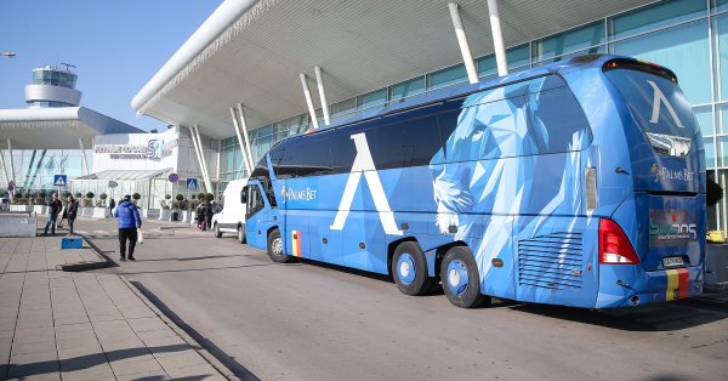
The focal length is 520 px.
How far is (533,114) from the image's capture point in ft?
24.4

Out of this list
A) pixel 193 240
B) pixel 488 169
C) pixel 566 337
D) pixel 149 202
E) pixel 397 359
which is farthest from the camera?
pixel 149 202

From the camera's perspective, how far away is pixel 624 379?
16.4 feet

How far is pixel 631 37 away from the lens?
54.6 feet

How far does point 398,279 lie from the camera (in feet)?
32.8

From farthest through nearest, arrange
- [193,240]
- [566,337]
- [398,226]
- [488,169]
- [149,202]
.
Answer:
[149,202]
[193,240]
[398,226]
[488,169]
[566,337]

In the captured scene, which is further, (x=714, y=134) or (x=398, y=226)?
(x=714, y=134)

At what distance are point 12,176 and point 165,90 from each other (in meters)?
48.3

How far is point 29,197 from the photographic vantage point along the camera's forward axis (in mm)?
64625

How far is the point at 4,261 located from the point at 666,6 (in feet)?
64.0

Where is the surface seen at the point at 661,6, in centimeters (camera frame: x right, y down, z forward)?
(901, -556, 1581)

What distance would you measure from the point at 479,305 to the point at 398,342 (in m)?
2.66

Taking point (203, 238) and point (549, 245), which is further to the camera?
point (203, 238)

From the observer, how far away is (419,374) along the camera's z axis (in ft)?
16.8

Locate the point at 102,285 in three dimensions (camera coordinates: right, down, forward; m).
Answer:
(-4.75, 1.73, 9.50)

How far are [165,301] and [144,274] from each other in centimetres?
347

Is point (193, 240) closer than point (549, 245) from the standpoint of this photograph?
No

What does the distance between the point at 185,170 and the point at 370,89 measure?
30.2m

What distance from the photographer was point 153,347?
552cm

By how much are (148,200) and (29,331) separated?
46839 mm

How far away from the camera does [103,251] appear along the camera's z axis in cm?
1664

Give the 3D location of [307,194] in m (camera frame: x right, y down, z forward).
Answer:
(-1.42, 0.11, 13.20)

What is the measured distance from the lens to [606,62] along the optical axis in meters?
6.86
